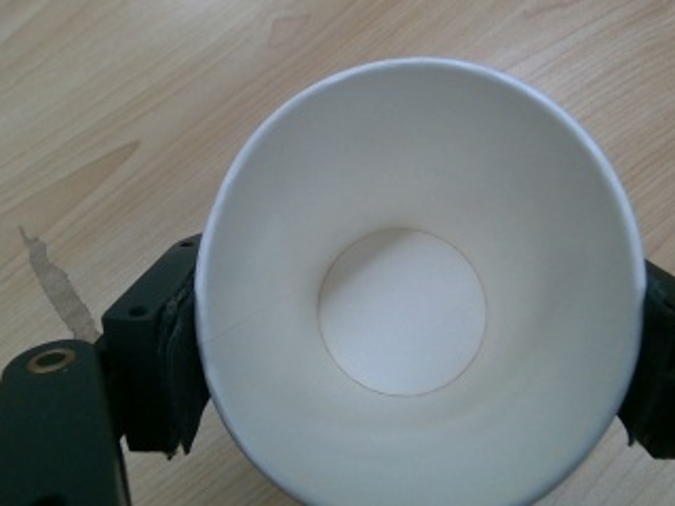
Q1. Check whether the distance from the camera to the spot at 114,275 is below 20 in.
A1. yes

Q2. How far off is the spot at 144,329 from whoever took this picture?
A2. 3 in

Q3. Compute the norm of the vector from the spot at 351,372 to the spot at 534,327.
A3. 2 in

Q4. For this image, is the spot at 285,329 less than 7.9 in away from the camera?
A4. yes

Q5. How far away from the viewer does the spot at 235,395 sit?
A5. 3 in

